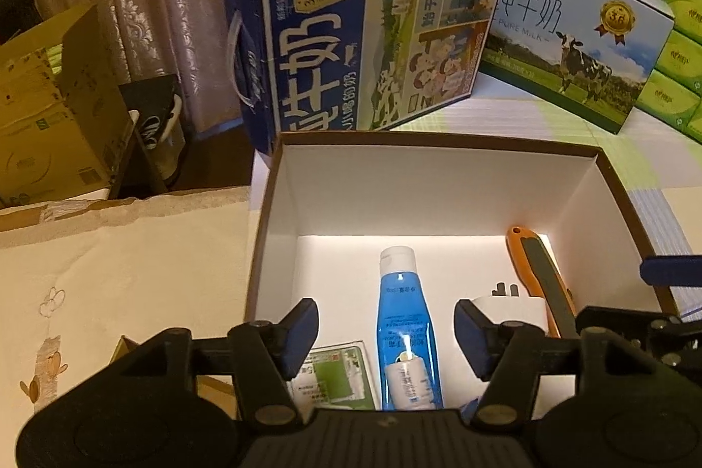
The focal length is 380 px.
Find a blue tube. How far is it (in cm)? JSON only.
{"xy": [404, 323], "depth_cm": 26.8}
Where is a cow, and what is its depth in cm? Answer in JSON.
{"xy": [575, 44], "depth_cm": 41.7}
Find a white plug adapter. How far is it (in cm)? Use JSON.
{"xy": [514, 306], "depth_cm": 25.0}
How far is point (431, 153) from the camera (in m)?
0.260
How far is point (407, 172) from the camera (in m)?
0.273
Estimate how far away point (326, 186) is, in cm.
27.7
